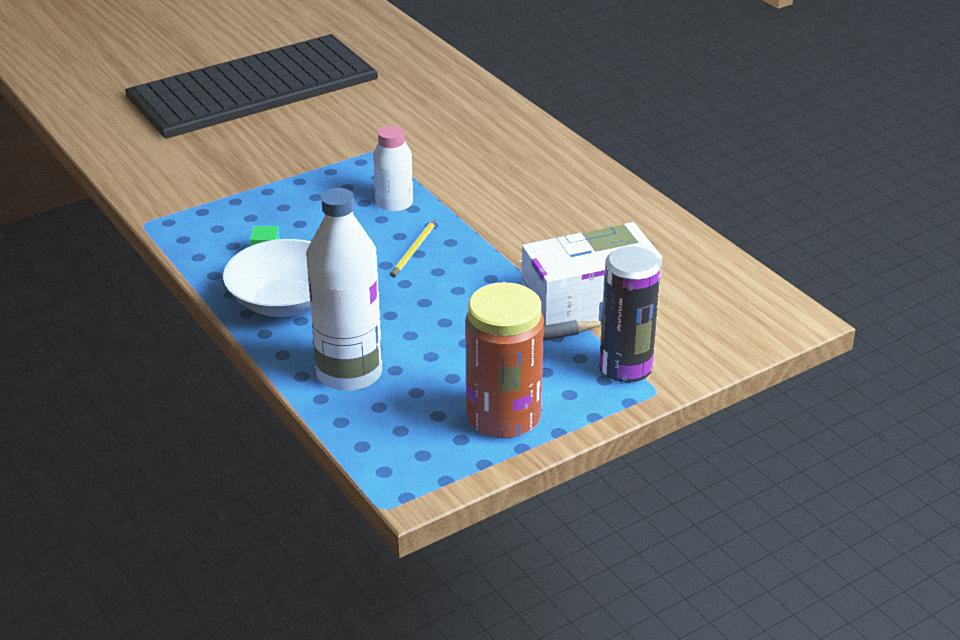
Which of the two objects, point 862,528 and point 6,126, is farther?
point 6,126

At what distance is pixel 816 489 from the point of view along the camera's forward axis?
2330 millimetres

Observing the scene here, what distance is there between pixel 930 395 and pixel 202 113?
1.286 m

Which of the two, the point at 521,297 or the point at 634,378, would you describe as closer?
the point at 521,297

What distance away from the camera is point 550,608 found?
213.8 centimetres

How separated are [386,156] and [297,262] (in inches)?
6.68

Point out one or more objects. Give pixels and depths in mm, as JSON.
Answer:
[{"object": "pencil", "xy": [412, 249], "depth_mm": 1700}, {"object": "bottle", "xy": [344, 297], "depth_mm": 1446}]

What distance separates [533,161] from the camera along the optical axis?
1866 mm

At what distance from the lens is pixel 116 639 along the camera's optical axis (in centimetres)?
209.5

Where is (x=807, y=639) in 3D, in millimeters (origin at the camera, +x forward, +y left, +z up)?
(2091, -445, -434)

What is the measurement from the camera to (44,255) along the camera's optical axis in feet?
9.335

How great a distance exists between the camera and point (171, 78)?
6.578 ft

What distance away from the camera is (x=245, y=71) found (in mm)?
2023

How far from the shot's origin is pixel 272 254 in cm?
166.3

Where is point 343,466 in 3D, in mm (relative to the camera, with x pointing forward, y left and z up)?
(1424, 126, -135)

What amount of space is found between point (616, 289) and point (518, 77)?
201.6 cm

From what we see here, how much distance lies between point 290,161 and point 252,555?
0.647m

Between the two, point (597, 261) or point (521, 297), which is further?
point (597, 261)
